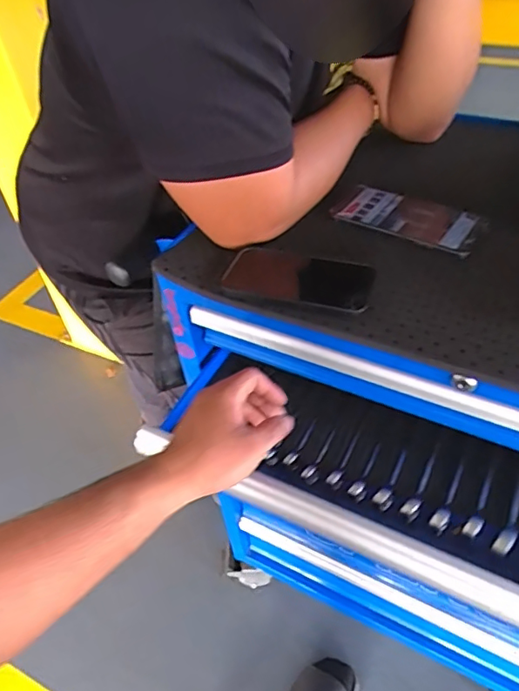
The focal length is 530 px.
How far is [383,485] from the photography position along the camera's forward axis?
55.6 cm

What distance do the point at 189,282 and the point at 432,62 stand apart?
0.386m

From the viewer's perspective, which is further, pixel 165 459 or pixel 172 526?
pixel 172 526

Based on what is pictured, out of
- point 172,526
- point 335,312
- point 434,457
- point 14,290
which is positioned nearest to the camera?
point 335,312

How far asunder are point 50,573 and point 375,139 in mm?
720

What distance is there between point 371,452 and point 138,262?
398mm

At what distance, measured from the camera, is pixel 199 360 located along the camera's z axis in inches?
26.82

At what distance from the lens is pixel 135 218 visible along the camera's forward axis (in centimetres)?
65.3

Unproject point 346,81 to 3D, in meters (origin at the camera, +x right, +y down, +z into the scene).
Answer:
(0.118, -0.361, 0.723)

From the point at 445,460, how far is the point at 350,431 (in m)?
0.106

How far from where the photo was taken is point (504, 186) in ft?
2.173

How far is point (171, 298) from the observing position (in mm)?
605

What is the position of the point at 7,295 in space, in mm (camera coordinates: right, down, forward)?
(-1048, -208, 2200)

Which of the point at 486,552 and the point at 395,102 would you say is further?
the point at 395,102

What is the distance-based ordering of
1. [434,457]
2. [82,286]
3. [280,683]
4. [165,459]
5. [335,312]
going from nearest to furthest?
1. [165,459]
2. [335,312]
3. [434,457]
4. [82,286]
5. [280,683]

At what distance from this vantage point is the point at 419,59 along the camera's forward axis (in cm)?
61.0

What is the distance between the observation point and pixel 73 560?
1.229 feet

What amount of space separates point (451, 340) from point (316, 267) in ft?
0.767

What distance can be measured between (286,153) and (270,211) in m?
0.061

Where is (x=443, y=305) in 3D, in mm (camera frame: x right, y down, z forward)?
(179, -39, 514)

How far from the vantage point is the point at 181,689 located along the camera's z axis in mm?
1160

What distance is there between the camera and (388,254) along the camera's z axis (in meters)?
0.584

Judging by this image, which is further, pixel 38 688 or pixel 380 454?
pixel 38 688
